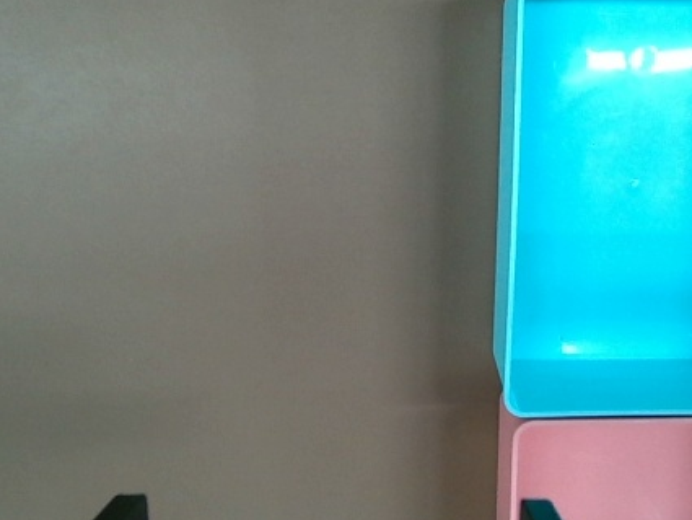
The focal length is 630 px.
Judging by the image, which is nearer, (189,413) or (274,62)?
(274,62)

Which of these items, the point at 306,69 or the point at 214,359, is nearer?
the point at 306,69

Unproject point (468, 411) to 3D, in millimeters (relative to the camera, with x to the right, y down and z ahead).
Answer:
(107, 133, 541)

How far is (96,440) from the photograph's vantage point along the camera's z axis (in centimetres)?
56.3

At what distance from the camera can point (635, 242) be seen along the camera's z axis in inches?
20.22

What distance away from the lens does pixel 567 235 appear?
516 mm

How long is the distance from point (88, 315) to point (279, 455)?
203 millimetres

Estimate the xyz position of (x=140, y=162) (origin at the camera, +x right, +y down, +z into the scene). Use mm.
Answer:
(-166, -79, 524)

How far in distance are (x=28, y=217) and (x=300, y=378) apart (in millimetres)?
262

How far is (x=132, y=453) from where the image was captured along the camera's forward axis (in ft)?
1.848

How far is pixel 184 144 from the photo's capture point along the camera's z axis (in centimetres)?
52.0

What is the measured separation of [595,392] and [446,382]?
12.6cm

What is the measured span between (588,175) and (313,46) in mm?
244

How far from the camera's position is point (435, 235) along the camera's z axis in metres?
0.520

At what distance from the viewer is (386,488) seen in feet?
1.825

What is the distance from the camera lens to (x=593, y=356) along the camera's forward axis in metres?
0.531

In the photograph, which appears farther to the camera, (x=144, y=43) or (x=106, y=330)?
(x=106, y=330)

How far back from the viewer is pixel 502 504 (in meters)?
0.547

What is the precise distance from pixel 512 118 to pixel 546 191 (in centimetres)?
9.8

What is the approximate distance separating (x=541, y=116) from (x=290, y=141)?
0.203 meters

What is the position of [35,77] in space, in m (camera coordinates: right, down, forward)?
(-0.247, -0.145, 0.518)
